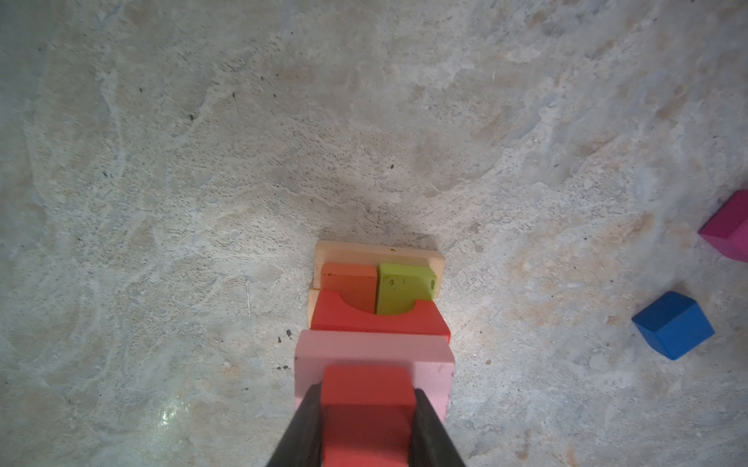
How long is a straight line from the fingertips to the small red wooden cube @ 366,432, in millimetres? 15 mm.
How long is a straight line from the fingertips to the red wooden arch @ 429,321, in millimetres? 43 mm.
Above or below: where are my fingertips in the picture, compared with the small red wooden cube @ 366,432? Above.
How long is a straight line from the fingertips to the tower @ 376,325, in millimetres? 27 mm.
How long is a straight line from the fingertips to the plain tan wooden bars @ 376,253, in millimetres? 72 mm.
